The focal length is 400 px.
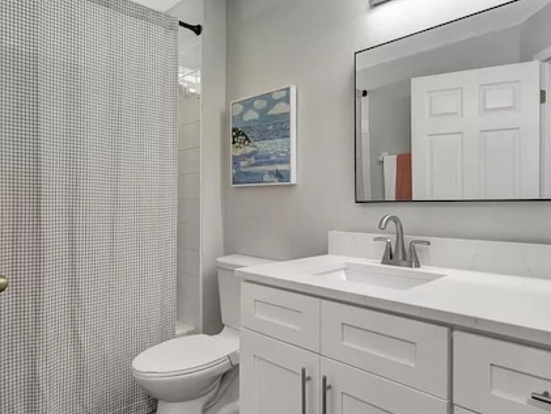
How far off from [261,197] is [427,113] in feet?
3.50

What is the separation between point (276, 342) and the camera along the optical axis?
1.36 m

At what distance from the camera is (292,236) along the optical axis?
213 cm

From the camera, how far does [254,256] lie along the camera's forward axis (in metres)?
2.34

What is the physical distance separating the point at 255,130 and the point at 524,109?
1.37 m

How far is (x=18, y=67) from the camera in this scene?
1.70 m

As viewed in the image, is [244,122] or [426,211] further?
[244,122]

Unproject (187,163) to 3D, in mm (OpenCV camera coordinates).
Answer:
(-531, -272, 2545)

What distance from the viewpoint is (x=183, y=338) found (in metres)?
2.04

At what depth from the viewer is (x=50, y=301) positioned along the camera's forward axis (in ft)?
5.91

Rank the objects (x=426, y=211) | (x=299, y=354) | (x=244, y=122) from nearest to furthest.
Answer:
1. (x=299, y=354)
2. (x=426, y=211)
3. (x=244, y=122)

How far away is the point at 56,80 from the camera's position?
5.91 feet

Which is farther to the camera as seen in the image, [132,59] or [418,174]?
[132,59]

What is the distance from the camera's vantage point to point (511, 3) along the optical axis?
1.32m

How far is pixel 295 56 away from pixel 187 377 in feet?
5.28

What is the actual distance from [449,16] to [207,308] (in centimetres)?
192

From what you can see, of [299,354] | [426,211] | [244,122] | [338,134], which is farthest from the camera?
[244,122]

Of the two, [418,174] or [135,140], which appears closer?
[418,174]

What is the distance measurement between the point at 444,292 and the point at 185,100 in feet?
6.60

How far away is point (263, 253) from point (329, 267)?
0.76 metres

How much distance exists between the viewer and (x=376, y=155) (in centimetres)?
172

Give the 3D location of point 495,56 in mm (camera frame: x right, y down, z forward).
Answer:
(777, -529, 1357)

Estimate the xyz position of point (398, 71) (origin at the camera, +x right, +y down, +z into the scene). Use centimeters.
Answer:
(51, -57, 164)
